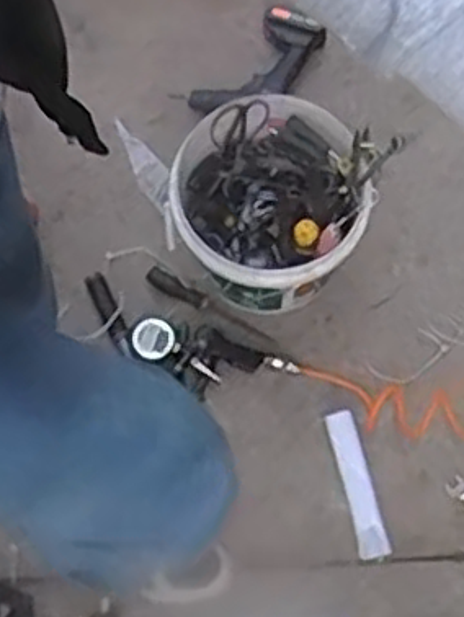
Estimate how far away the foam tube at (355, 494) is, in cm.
141.3
